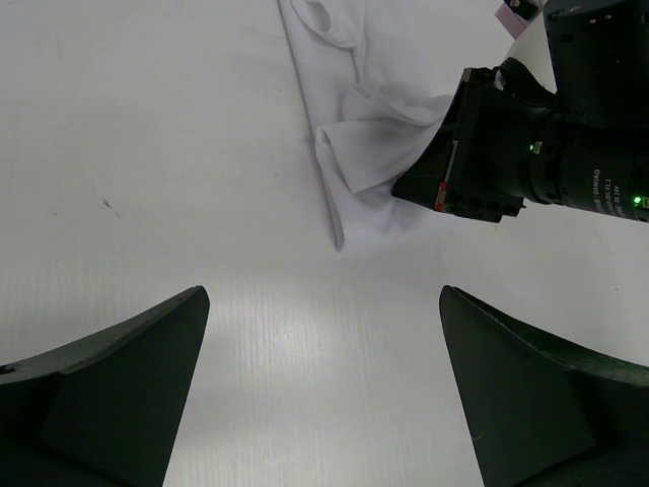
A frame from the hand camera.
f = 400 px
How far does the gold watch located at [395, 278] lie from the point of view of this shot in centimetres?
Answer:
Not in the image.
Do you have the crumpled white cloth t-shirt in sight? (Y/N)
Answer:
Y.
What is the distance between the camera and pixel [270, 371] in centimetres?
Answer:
Roughly 30.3 cm.
